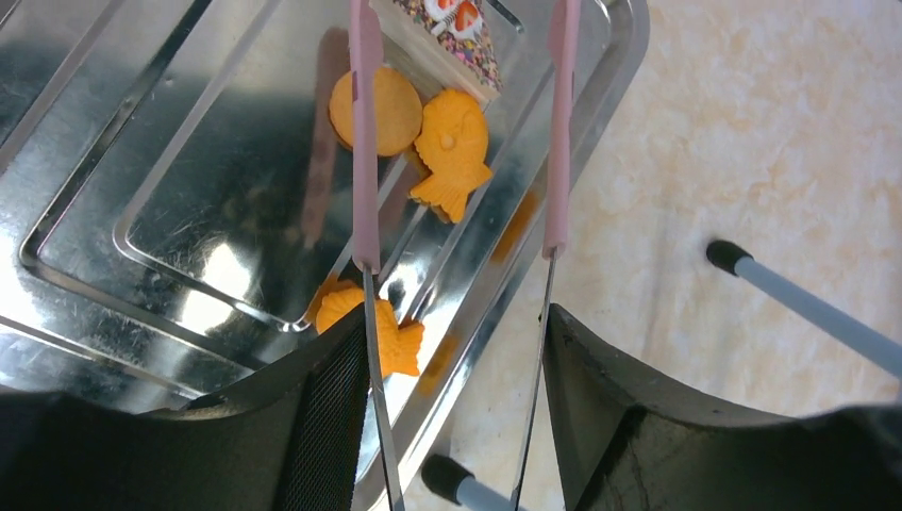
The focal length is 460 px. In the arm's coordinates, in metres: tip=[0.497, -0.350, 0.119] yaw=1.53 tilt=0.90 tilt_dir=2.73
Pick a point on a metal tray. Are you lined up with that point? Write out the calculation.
Metal tray: pixel (177, 201)
Spot straight below the gripper: (383, 285)
Offset right in the picture ≈ -0.090 m
Offset up in the picture ≈ 0.040 m
Picture right, in the arm's axes = (cos(yaw), sin(yaw)) = (cos(1.53), sin(1.53)) = (0.041, 0.999)
Picture up, in the arm's axes = (-sin(yaw), cos(yaw)) = (-0.999, 0.041)
Move = offset right × picture right + offset up × picture up = -0.090 × (0.041, 0.999) + 0.040 × (-0.999, 0.041) = (-0.044, -0.088) m
Goal = tip + move = (0.497, -0.350) + (-0.044, -0.088) = (0.453, -0.438) m
Length of the move = √((-0.044)² + (-0.088)²) = 0.098 m
Lined up (within 0.02 m)? 0.098 ≥ 0.02, so no
